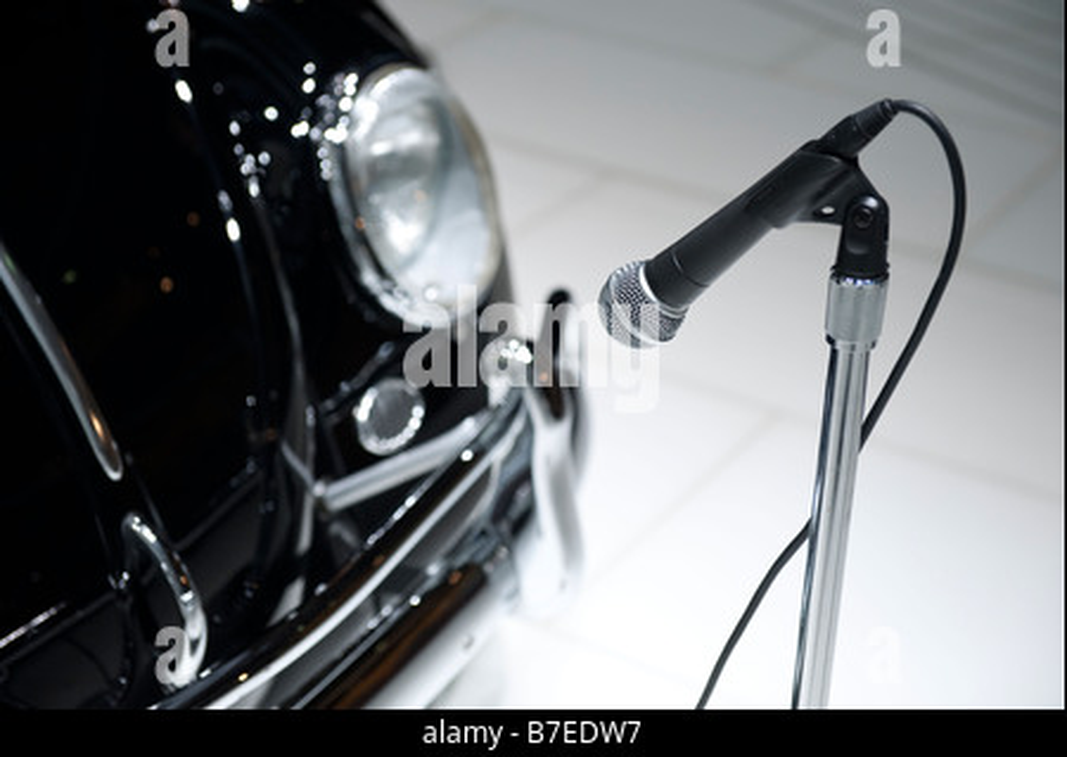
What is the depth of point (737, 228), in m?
1.090
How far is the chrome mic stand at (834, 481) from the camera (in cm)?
112.4
